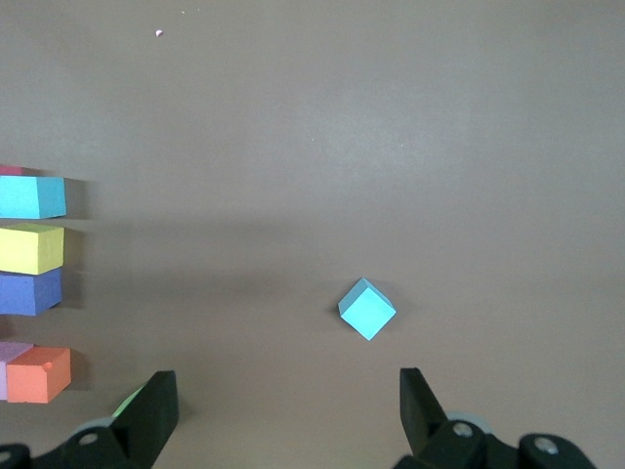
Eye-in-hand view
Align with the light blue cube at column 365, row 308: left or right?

right

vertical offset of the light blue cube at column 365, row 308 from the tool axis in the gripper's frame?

9.3 cm down

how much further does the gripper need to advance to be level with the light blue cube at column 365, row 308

38.8 cm

